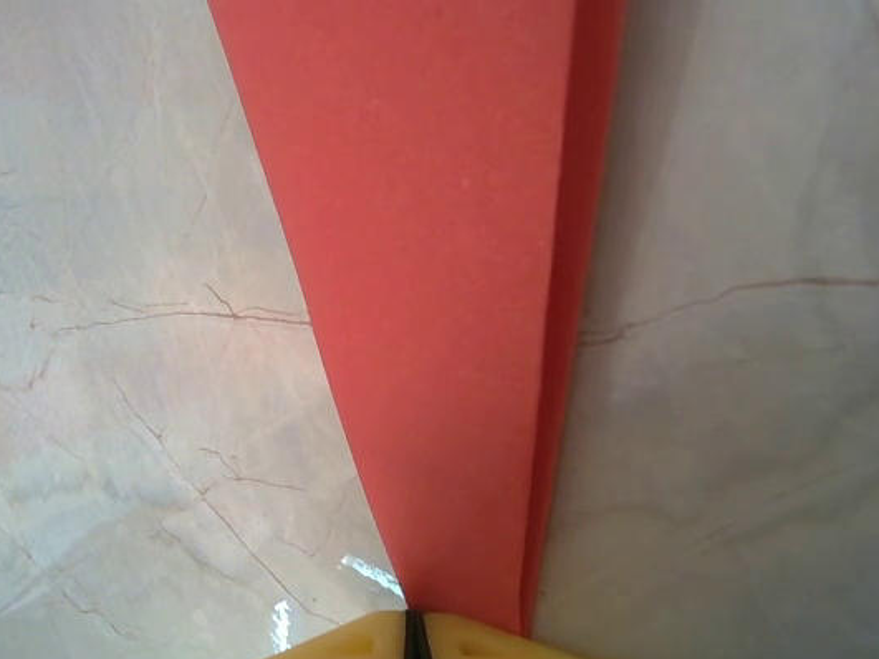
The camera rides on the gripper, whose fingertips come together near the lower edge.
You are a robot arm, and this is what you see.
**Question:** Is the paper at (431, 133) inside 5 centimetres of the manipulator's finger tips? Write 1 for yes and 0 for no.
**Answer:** 0

